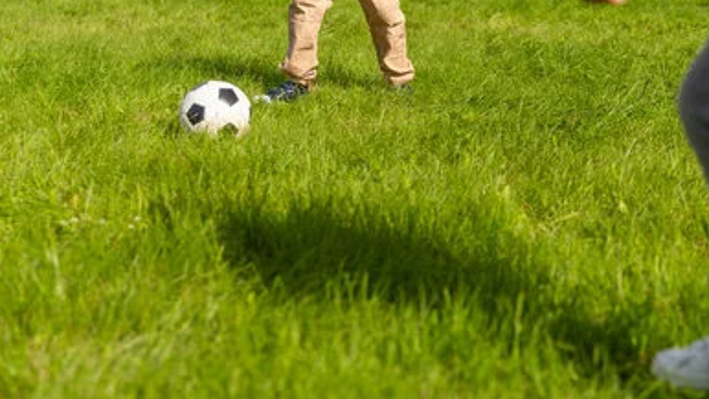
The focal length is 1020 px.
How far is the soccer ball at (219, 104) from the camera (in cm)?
453.9
